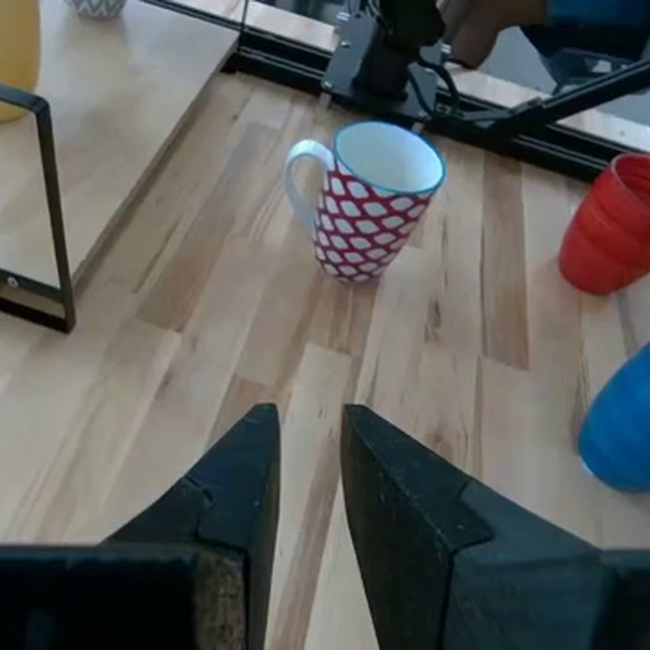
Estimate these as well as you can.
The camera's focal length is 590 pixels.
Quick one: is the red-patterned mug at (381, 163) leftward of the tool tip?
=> no
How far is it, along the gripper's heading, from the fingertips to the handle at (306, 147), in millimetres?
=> The handle at (306, 147) is 363 millimetres ahead.
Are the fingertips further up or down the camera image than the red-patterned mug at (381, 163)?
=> The fingertips are further down in the camera image.
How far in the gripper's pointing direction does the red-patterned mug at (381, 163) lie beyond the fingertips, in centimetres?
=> 37.1 centimetres in the pointing direction.
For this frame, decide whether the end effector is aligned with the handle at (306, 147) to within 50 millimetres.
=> yes
